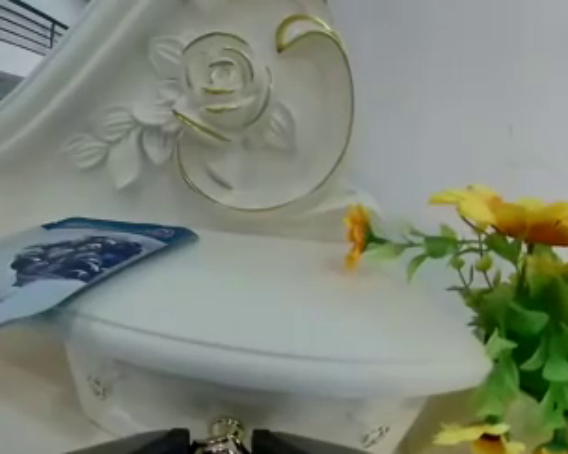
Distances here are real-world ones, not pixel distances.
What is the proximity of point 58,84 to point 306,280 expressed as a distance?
0.706ft

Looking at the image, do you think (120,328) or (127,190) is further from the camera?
(127,190)

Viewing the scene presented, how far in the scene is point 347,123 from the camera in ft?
0.603

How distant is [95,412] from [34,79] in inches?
9.41

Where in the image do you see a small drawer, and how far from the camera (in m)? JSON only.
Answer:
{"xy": [136, 380], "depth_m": 0.095}

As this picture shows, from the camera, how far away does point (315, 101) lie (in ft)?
0.594

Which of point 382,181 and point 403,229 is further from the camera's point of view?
point 382,181

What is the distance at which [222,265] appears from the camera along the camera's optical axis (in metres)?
0.132

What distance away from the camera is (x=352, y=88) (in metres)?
0.178

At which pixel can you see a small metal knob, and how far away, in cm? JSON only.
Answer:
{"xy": [220, 451], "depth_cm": 8.4}

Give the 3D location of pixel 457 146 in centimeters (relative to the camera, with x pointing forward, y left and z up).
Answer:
(20.6, -12.9, 6.3)

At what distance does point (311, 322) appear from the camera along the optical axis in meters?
0.094

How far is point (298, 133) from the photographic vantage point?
0.184 meters

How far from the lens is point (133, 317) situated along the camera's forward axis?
76 mm

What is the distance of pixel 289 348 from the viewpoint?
7.8 centimetres

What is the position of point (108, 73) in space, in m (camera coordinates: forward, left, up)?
(0.167, 0.114, 0.114)

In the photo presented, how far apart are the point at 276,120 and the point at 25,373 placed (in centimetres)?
24.4

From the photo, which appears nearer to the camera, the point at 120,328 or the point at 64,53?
the point at 120,328
